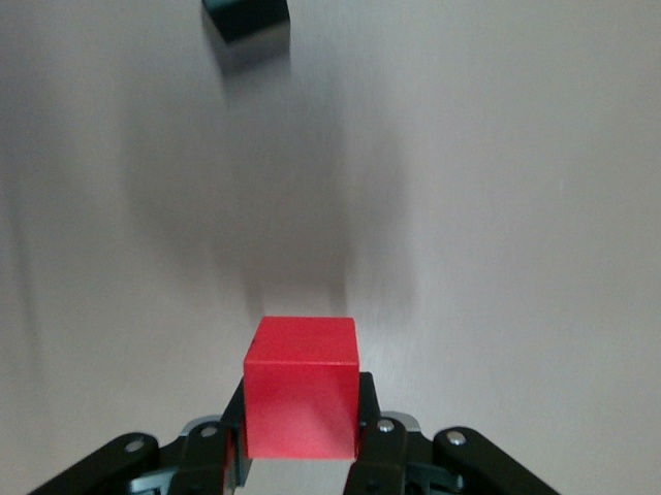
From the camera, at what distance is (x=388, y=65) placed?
0.644ft

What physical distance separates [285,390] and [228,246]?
10.0 centimetres

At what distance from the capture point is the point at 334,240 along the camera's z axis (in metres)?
0.203

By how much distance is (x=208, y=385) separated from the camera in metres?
0.209

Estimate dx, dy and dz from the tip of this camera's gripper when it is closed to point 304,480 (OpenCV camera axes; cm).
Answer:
(-0.5, 6.5, 5.1)

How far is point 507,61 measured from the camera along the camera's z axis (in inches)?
7.74

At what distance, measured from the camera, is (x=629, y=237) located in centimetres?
20.5

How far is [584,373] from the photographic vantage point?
0.692ft

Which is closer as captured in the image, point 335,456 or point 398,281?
point 335,456

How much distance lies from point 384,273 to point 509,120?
99 mm

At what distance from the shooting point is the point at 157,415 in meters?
0.211

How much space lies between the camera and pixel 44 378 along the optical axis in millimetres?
208

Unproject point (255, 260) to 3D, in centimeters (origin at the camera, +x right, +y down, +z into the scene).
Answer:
(-3.9, 0.6, 20.4)

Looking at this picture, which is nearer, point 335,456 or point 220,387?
point 335,456

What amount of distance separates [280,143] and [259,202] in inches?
1.22

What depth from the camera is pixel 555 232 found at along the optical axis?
20.4 cm

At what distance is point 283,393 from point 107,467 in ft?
0.159

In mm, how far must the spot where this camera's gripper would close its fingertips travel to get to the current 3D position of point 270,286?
62

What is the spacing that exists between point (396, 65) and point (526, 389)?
181 mm

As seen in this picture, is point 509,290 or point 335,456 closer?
point 335,456

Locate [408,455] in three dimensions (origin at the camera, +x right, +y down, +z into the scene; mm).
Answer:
(21, 56, 108)

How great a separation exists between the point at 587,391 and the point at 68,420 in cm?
27.7

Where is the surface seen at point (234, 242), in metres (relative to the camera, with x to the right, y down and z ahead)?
(-0.050, -0.003, 0.203)

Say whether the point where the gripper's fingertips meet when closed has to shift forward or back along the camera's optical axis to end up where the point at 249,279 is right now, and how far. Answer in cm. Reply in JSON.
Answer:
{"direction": "forward", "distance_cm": 4.1}

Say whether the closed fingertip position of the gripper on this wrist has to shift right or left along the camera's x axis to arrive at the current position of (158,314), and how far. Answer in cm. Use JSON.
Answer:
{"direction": "left", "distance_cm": 7.9}
